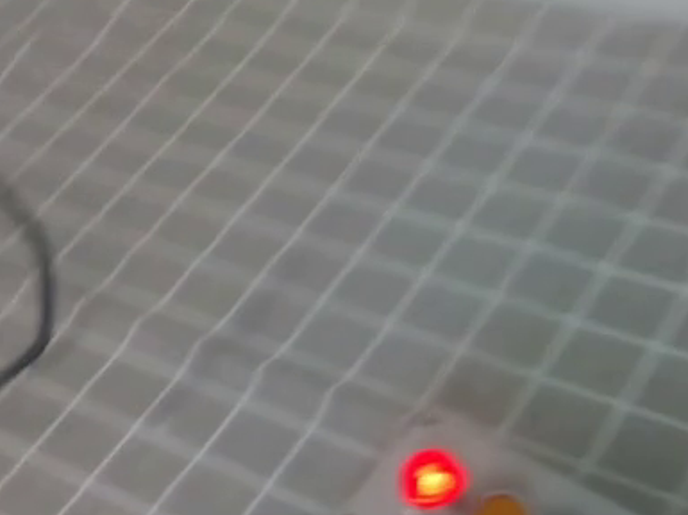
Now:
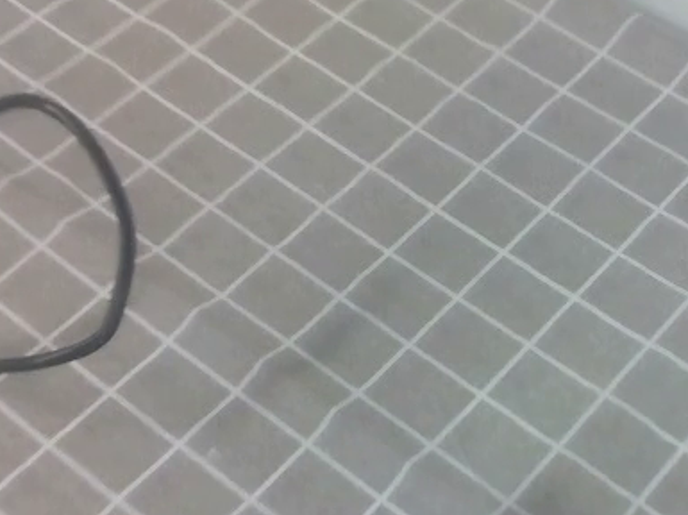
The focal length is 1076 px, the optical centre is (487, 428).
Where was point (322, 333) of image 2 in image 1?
[247, 310]
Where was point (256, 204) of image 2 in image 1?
[183, 225]
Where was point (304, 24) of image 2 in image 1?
[210, 76]
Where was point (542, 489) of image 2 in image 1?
[450, 386]
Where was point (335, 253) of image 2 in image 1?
[252, 245]
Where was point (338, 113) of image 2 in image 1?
[245, 136]
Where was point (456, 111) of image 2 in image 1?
[345, 107]
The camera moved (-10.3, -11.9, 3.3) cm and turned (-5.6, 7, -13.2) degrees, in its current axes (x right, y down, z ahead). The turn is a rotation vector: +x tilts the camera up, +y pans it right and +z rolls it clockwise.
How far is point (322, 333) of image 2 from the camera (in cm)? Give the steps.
In image 1: (247, 310)
Lens distortion: small
With the camera's turn undone = (247, 310) rotated by (5.6, -7, 13.2) degrees = (148, 126)
Shift in y = 126 - 333 = -207 px
Pixels from centre = 126 - 428 = -302 px
Depth = (focal length * move down - pixels from centre * move ahead) / shift = (1076 * (-11.9) - (-302) * 3.3) / (-207) = (-12804.4 - (-996.6)) / (-207) = -11807.8 / (-207) = 57.0 cm
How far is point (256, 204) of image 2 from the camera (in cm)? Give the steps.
In image 1: (183, 225)
Lens distortion: small
With the camera's turn undone = (183, 225) rotated by (5.6, -7, 13.2) degrees = (98, 19)
Shift in y = 19 - 204 = -185 px
Pixels from centre = 19 - 428 = -409 px
Depth = (focal length * move down - pixels from centre * move ahead) / shift = (1076 * (-11.9) - (-409) * 3.3) / (-185) = (-12804.4 - (-1349.7)) / (-185) = -11454.7 / (-185) = 61.9 cm
